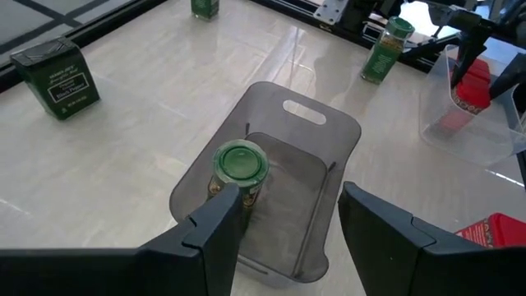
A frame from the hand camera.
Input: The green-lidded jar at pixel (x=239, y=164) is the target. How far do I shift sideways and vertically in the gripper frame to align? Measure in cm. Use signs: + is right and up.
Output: [-3, -3]
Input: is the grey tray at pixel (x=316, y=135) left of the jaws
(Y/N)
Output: N
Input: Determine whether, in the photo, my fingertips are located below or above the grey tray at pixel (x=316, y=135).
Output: below
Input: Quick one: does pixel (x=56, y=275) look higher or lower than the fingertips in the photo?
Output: lower
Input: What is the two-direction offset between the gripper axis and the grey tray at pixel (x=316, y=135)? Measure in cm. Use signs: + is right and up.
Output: [6, -4]
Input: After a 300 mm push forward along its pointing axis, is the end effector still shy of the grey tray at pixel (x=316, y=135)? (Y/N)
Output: N
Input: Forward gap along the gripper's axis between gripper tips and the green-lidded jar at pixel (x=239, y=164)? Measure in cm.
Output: 10
